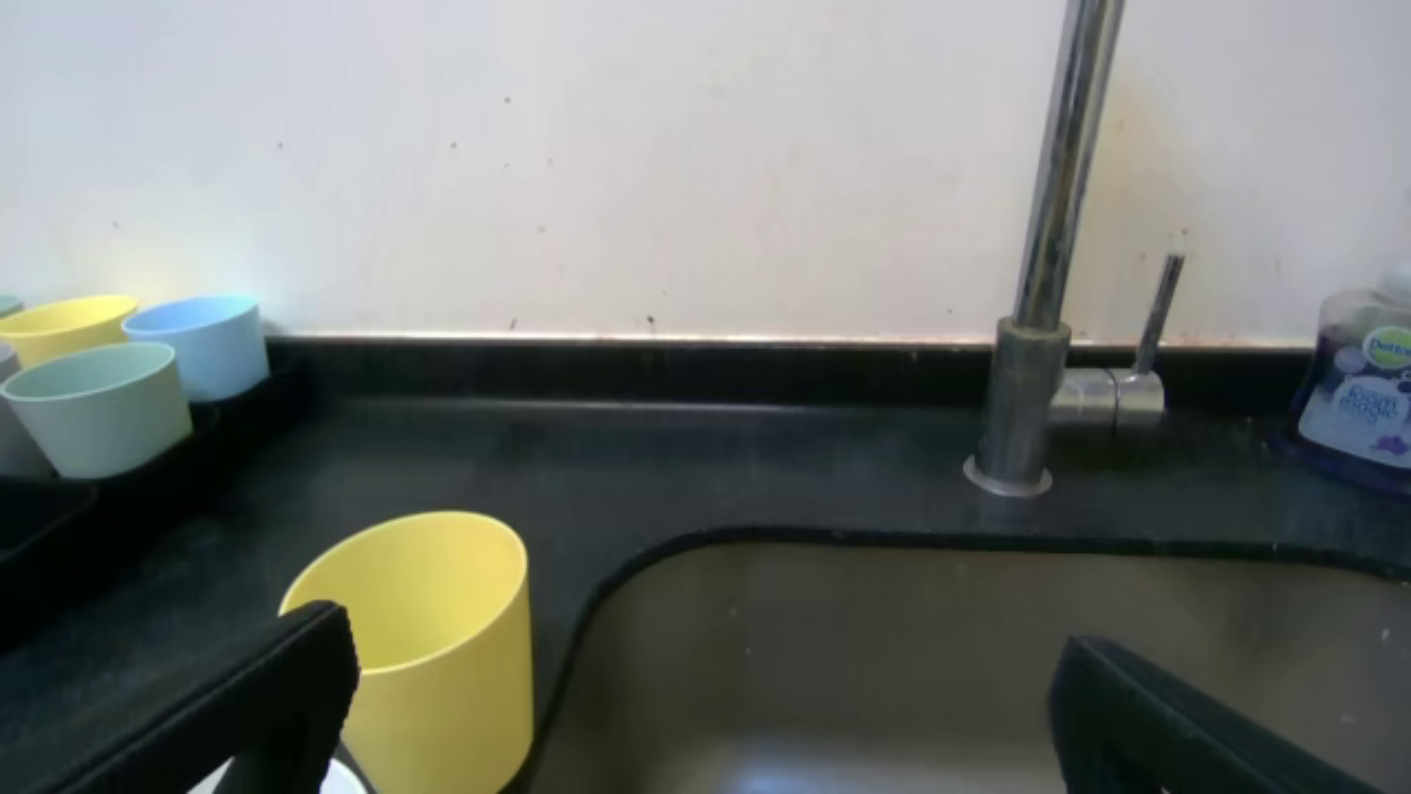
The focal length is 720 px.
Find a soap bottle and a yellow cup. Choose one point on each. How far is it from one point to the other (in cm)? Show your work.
Soap bottle: pixel (1350, 428), depth ≈ 41.5 cm
Yellow cup: pixel (424, 574), depth ≈ 26.8 cm
Offset in the image plane ≈ 48.2 cm
Depth offset = 41.5 - 26.8 = 14.7 cm
Distance = sqrt(offset in the image plane^2 + depth offset^2) = sqrt(48.2^2 + 14.7^2) = 50.4 cm
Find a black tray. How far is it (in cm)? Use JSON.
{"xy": [80, 526], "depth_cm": 34.6}
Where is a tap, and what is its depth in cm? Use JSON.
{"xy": [1041, 393], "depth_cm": 37.8}
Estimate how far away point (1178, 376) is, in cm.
47.7
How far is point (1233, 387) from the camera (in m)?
0.476
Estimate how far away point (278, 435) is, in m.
0.490
